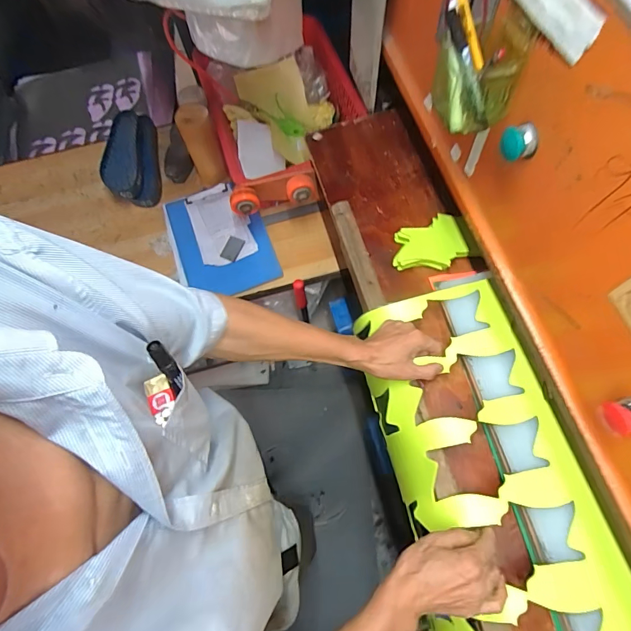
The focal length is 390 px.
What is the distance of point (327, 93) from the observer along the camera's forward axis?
1.078 meters

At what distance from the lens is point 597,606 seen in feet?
1.542

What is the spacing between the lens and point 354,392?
154.3 centimetres

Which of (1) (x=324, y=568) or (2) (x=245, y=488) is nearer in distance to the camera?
(2) (x=245, y=488)

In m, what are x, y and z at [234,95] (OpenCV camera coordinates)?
(-0.221, -0.599, 1.075)

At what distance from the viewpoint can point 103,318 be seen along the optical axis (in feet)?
1.060

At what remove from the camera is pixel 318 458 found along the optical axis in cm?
143.0

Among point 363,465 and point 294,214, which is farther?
point 363,465

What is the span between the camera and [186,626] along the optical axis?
11.37 inches

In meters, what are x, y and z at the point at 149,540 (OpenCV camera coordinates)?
(-0.119, 0.162, 0.283)

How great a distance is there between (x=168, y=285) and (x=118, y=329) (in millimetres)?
99

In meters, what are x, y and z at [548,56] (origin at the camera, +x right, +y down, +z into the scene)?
(0.238, -0.265, 0.403)

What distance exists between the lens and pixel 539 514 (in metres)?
0.518

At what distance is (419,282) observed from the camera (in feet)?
2.278

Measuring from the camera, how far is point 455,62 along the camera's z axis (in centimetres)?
44.2

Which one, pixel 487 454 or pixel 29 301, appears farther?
pixel 487 454

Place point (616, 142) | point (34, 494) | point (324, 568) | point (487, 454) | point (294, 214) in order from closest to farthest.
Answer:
point (34, 494) < point (616, 142) < point (487, 454) < point (294, 214) < point (324, 568)

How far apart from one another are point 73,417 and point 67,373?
0.097 ft

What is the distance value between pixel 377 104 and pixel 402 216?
1.046ft

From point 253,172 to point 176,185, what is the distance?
23.3cm

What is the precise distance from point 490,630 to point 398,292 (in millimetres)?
488

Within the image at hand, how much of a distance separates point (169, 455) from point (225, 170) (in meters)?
0.865

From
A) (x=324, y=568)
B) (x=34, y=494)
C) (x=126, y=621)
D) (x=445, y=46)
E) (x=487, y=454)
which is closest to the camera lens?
(x=34, y=494)
